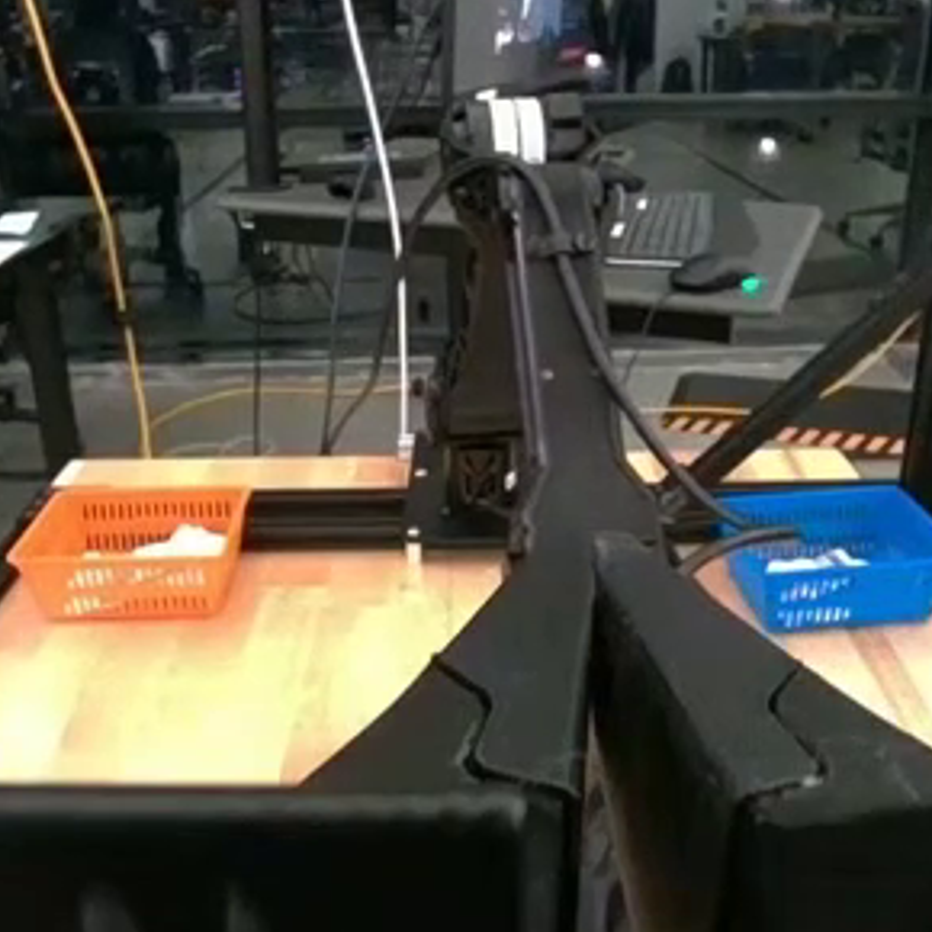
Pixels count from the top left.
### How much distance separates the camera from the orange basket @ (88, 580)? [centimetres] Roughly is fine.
75 centimetres

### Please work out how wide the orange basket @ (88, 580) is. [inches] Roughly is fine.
6 inches

